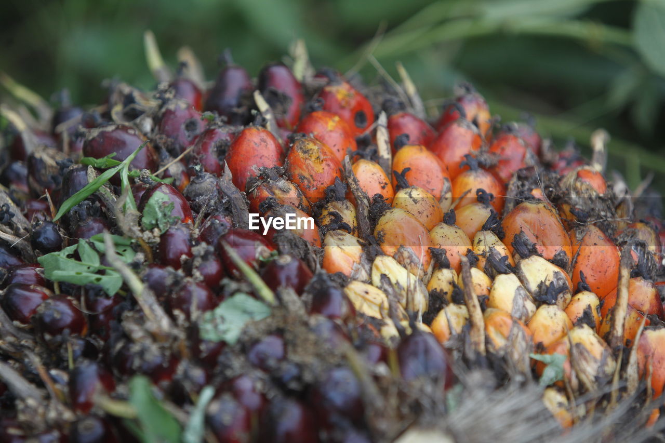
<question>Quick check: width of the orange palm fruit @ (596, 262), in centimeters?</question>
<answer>Around 2.4 centimeters</answer>
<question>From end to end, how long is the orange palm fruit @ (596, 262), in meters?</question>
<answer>Around 0.038 meters</answer>
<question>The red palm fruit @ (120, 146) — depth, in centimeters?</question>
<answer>Around 47.3 centimeters</answer>
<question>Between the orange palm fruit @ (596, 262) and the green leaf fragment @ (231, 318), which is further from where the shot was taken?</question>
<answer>The orange palm fruit</answer>
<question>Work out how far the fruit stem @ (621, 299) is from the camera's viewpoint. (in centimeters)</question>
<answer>Around 42.5 centimeters</answer>
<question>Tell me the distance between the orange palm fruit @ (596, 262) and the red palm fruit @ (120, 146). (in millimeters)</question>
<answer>Around 258 millimeters</answer>
